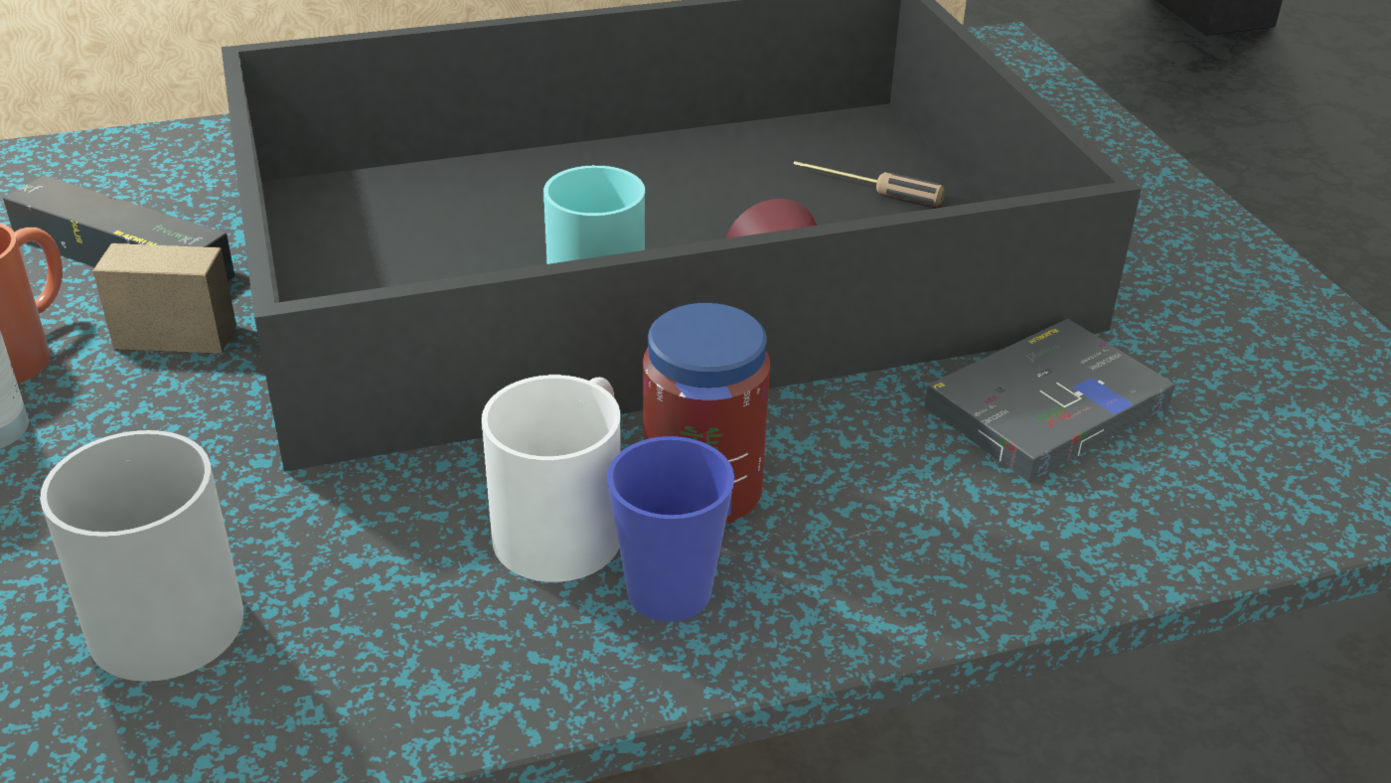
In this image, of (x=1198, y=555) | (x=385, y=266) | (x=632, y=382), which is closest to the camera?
(x=1198, y=555)

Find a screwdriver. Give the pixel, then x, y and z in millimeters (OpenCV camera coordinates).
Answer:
(897, 187), at (169, -170, 1238)

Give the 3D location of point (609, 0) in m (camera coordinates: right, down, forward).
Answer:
(-0.091, -0.412, 1.565)

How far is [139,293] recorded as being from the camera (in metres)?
1.031

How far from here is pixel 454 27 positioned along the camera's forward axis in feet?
4.034

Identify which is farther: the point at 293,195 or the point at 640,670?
the point at 293,195

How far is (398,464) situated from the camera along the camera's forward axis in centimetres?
96.6

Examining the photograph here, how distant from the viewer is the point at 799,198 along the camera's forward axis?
1.249 m

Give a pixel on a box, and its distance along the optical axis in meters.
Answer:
(165, 298), 1.033 meters

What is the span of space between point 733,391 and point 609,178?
297 mm

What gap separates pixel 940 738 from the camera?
1777mm

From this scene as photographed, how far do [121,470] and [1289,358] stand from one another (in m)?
0.797

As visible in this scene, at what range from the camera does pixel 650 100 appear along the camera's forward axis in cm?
131.8

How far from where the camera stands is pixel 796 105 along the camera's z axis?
1366 mm

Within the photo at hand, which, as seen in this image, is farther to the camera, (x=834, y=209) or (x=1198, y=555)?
(x=834, y=209)

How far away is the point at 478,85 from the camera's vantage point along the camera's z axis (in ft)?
4.139

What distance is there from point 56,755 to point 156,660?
6.8 centimetres

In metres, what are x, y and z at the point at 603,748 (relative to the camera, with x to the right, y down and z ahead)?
(-0.049, 0.190, 0.790)

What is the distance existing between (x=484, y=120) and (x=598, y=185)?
8.88 inches
